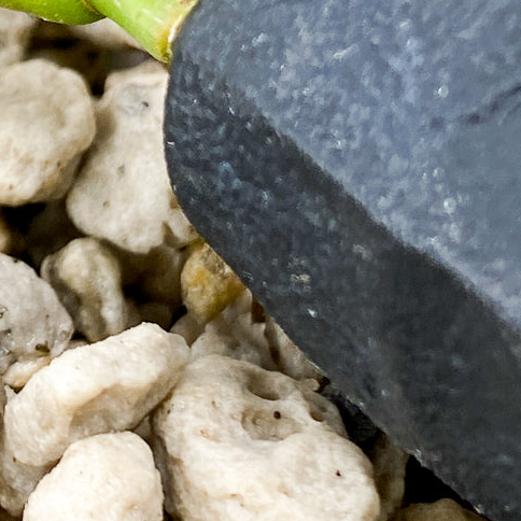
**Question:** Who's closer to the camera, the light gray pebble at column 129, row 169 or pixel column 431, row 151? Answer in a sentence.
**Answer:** Depth-wise, of the light gray pebble at column 129, row 169 and pixel column 431, row 151, the nearer is pixel column 431, row 151.

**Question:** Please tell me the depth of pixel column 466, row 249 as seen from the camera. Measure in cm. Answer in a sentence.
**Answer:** Pixel column 466, row 249 appears at a camera distance of 10 cm.

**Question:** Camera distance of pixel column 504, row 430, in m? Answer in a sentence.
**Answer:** The estimated depth of pixel column 504, row 430 from the camera is 0.10 m.

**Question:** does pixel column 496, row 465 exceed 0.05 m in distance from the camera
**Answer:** Yes.

